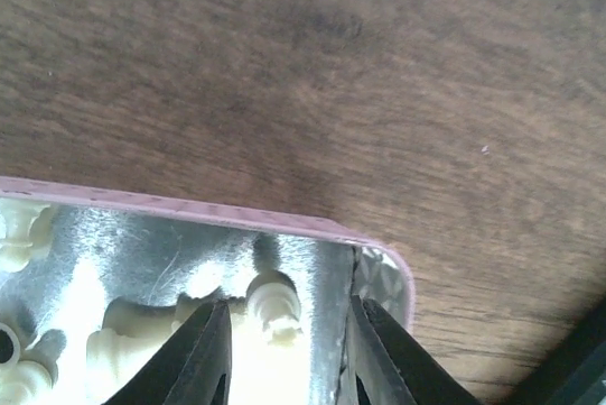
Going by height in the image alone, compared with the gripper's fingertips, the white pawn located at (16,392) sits lower.
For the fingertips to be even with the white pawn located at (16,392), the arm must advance 1.4 cm.
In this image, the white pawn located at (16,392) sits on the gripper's left.
